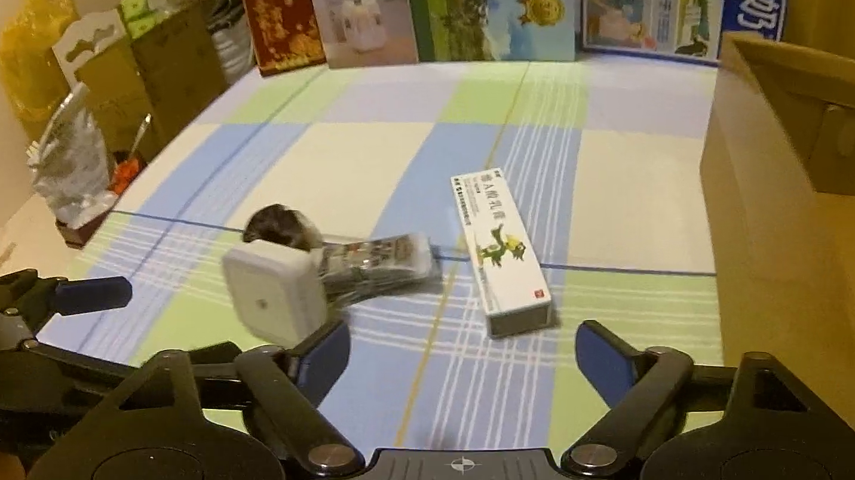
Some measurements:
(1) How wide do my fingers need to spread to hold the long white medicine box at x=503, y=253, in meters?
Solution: 0.038 meters
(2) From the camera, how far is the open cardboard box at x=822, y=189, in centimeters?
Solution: 30.4 centimeters
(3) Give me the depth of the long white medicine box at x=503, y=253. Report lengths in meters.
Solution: 0.271 meters
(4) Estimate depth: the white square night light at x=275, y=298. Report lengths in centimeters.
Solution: 24.1 centimeters
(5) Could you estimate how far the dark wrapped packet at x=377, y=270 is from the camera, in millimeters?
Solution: 282 millimeters
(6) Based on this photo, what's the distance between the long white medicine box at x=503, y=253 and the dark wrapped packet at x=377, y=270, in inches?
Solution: 3.2 inches
